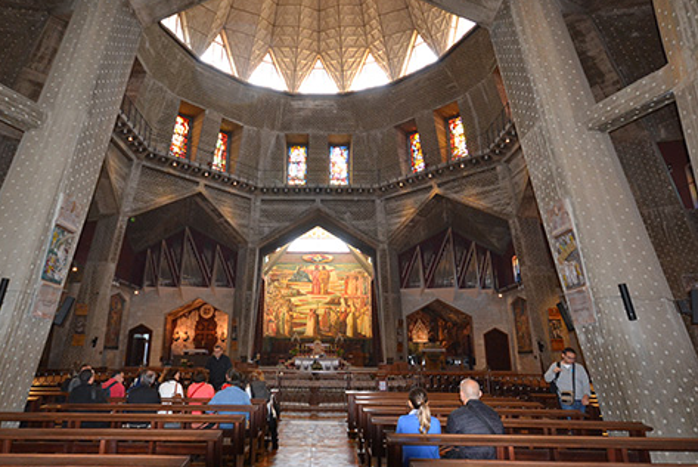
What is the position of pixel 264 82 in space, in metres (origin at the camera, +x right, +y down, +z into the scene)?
(-3.88, -6.95, 20.29)

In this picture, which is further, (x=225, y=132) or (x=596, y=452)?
(x=225, y=132)

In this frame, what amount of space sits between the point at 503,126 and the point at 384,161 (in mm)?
5631

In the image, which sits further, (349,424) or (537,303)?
(537,303)

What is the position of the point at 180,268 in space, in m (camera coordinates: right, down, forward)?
(-7.49, 1.53, 19.70)

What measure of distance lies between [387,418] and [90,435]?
2666mm

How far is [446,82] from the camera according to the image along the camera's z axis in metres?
18.1

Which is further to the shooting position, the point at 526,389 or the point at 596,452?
the point at 526,389

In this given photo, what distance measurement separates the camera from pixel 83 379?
554cm

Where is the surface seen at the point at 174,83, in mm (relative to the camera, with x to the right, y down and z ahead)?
(-6750, -5806, 16888)

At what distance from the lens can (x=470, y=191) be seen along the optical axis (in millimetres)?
16998

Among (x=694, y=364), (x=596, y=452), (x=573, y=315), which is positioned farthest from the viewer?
(x=573, y=315)

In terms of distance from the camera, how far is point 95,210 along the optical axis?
14.6 meters

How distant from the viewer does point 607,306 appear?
19.7 ft

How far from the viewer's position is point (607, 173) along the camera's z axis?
6508 mm

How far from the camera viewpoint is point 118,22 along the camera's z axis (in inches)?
294

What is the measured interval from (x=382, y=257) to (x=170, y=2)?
522 inches

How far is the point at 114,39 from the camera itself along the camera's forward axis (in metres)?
7.38

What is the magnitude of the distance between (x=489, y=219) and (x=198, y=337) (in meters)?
13.9

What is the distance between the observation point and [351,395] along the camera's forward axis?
7758 mm

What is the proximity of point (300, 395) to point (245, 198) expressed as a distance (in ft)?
29.9

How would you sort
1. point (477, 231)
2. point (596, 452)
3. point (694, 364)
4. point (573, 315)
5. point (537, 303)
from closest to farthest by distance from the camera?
point (596, 452)
point (694, 364)
point (573, 315)
point (537, 303)
point (477, 231)

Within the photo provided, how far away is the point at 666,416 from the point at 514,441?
348cm
